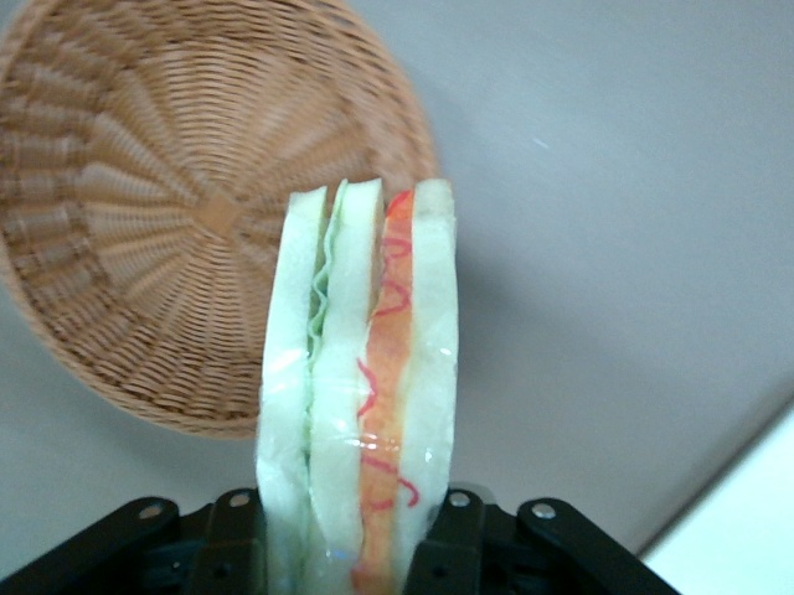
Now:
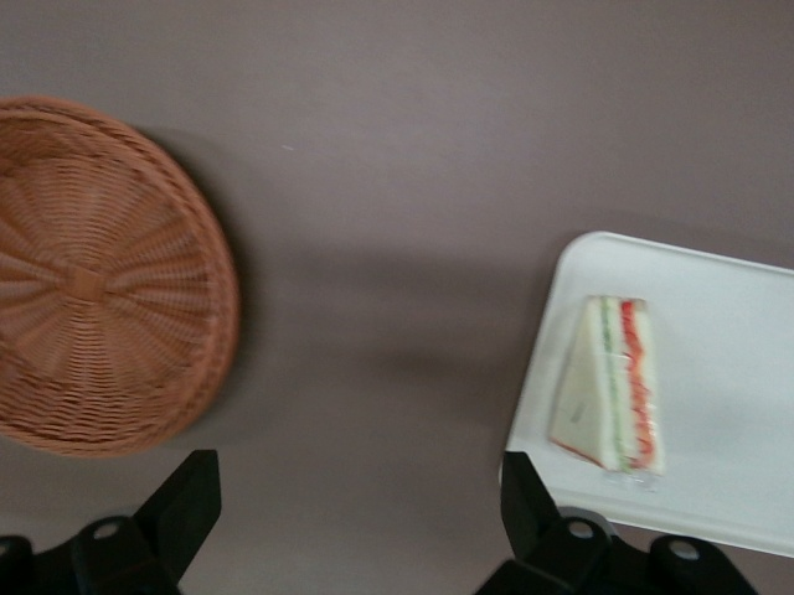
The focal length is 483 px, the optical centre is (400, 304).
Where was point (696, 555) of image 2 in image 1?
on the gripper
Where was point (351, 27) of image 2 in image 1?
[693, 25]
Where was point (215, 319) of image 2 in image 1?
hidden
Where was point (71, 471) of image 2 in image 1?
[112, 415]
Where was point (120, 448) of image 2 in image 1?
[199, 428]
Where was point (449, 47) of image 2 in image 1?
out of view
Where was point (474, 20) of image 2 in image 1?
out of view
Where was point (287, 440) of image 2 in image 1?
hidden
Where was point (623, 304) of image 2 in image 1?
out of view
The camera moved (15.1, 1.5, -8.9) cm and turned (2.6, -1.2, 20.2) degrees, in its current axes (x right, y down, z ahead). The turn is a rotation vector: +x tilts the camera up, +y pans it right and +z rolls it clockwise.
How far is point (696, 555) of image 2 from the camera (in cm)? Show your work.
In image 1: it moves with the camera, so can't triangulate
Estimated depth: about 9.3 cm
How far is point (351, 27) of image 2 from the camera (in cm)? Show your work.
In image 1: (693, 25)
Lens distortion: small
Corrected for the turn = (693, 25) rotated by (-2.6, 1.2, -20.2) degrees = (589, -33)
Parallax in x = 589 - 351 = 238 px
Pixels from centre = 589 - 400 = 189 px
Depth = (focal length * move right - pixels from centre * move ahead) / parallax = (483 * 15.1 - 189 * (-8.9)) / 238 = (7293.3 - (-1682.1)) / 238 = 8975.4 / 238 = 37.7 cm
